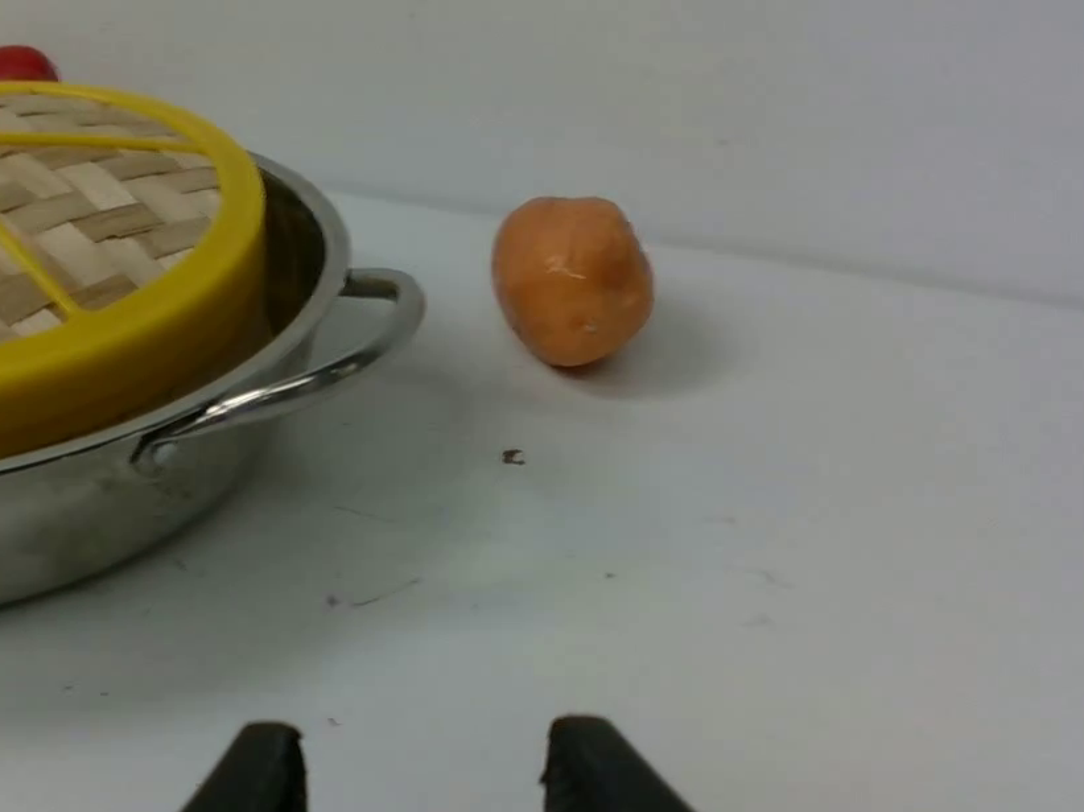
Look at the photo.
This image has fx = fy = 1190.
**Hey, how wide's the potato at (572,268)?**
5.2 centimeters

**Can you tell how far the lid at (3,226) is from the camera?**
33.1 centimeters

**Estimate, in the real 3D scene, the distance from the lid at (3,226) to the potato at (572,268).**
18.9 centimeters

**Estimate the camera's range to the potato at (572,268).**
41.1 centimeters

